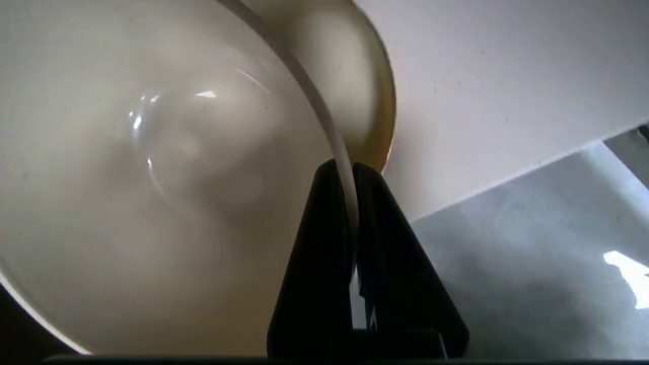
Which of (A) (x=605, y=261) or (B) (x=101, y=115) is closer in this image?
(B) (x=101, y=115)

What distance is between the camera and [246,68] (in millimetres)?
141

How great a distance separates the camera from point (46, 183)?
14.0cm

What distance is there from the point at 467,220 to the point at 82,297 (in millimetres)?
526

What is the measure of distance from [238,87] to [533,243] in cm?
52.5

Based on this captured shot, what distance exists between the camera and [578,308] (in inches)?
19.26

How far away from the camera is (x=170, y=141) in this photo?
161 mm

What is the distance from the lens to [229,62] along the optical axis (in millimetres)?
140

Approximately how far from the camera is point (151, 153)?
162 millimetres

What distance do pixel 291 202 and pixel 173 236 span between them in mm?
62

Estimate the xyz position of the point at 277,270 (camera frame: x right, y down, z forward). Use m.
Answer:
(-0.021, 0.040, 0.151)

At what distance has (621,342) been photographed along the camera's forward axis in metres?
0.470

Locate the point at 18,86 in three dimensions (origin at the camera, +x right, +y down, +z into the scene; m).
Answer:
(-0.117, -0.037, 0.128)

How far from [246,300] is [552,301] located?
53.7cm

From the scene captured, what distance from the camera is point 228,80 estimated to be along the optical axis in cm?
14.6

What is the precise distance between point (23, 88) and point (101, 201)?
0.175 feet

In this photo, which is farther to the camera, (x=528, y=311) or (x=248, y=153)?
(x=528, y=311)

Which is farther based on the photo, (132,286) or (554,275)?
(554,275)

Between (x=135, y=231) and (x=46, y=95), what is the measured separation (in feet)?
0.220

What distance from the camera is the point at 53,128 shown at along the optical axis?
0.452ft

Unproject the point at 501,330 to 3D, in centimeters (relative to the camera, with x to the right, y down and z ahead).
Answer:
(28.8, 24.0, 53.9)
